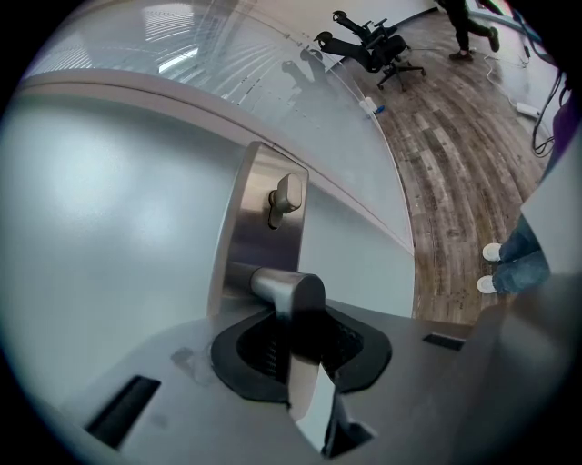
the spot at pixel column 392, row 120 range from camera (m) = 1.024
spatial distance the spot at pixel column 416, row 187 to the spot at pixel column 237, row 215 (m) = 1.211
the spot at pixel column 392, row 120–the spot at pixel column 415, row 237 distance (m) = 1.277
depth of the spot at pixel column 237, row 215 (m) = 0.102
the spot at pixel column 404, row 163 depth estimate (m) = 0.892
